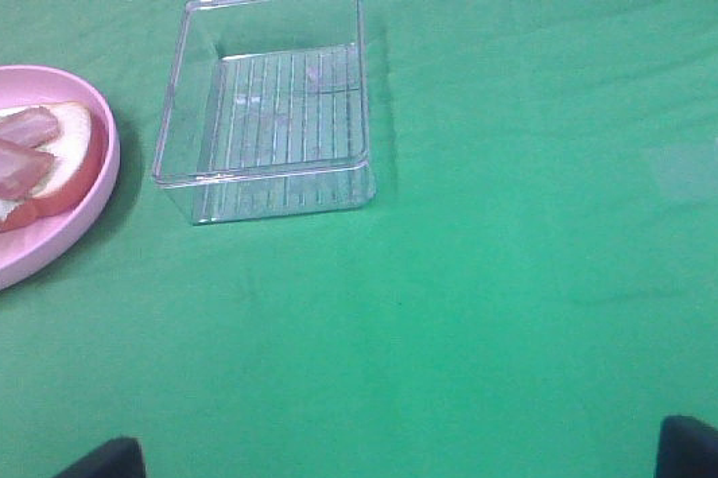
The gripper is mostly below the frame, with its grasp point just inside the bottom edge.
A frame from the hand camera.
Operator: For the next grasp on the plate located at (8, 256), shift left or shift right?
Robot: left
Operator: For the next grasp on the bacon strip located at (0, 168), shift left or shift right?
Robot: left
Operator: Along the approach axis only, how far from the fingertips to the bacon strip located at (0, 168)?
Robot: about 34.2 cm
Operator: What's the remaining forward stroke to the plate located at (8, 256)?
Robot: about 31.3 cm
